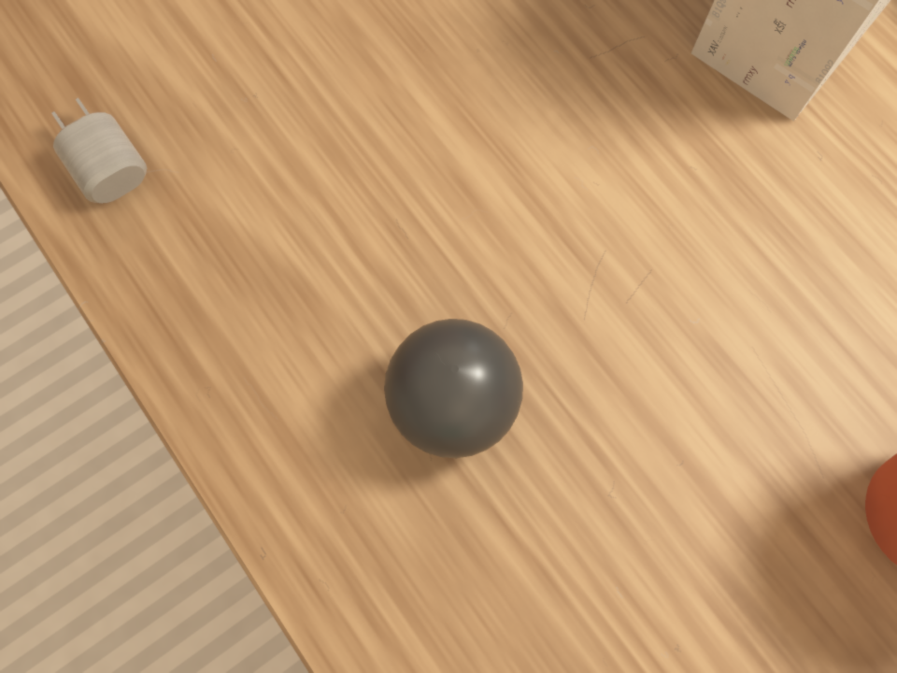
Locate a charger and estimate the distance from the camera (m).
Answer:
(99, 156), 0.393 m

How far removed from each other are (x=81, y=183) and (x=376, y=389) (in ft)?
0.534

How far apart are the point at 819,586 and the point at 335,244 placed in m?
0.257

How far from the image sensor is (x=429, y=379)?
33.0 centimetres

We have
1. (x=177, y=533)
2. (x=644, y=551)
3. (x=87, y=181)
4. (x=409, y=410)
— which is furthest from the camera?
(x=177, y=533)

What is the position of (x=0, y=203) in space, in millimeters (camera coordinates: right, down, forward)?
(-712, -212, 1384)

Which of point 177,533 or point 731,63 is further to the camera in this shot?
point 177,533

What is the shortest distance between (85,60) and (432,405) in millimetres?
264

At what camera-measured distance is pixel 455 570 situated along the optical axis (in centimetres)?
36.1

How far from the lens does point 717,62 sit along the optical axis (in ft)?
1.420

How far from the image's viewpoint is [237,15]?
0.446m

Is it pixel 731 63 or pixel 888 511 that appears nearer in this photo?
pixel 888 511

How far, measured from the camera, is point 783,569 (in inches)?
14.27

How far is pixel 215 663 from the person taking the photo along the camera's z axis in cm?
117.3

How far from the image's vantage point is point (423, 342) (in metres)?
0.339

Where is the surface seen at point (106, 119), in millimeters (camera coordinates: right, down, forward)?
(-158, -101, 403)

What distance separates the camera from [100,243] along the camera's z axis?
406 millimetres

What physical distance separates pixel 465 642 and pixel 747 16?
303 millimetres
